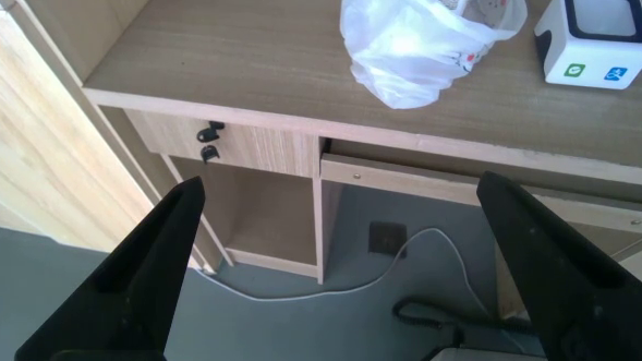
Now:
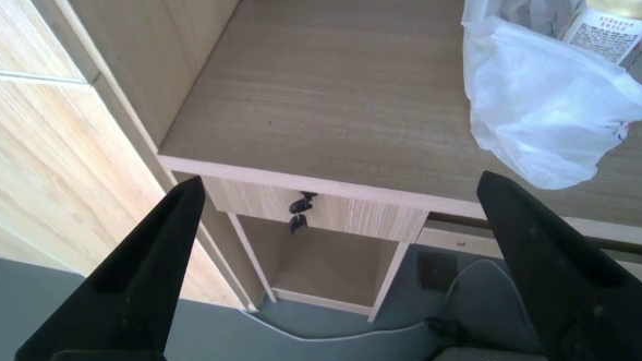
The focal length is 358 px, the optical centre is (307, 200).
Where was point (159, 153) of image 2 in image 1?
[84, 86]
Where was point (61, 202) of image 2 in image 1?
[10, 144]
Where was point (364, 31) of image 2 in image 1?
out of view
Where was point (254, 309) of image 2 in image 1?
[211, 271]
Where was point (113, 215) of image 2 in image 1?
[58, 157]
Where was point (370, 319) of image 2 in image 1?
[319, 280]
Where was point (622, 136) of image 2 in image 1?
[467, 68]
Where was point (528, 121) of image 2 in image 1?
[376, 48]
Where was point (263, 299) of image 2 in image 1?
[221, 262]
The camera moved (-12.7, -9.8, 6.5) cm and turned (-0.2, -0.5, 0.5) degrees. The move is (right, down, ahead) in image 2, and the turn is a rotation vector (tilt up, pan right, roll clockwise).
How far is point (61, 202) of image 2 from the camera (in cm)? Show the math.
Same point in image 1: (10, 144)
Lens distortion: small
Without the rotation = (10, 144) rotated by (0.2, 0.5, -0.5) degrees = (15, 146)
Shift in y = 146 - 202 = -56 px
Pixels from centre = 146 - 200 = -54 px
Depth = (focal length * move down - pixels from centre * move ahead) / shift = (358 * (-9.8) - (-54) * 6.5) / (-56) = (-3508.4 - (-351)) / (-56) = -3157.4 / (-56) = 56.4 cm
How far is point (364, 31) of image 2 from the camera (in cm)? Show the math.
Same point in image 1: out of view, so can't triangulate
Depth by eye: about 52.4 cm
